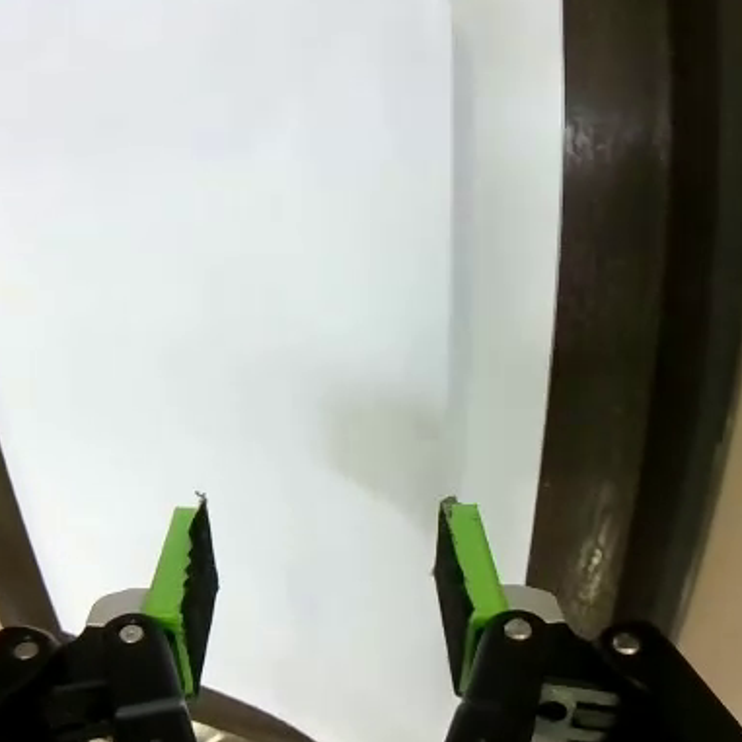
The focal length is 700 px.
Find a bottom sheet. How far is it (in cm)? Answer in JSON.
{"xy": [507, 182], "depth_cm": 15.6}
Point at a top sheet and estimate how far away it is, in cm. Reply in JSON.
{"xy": [199, 279], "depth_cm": 20.3}
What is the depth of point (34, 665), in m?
0.091
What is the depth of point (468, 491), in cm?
19.2
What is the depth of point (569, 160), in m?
0.149
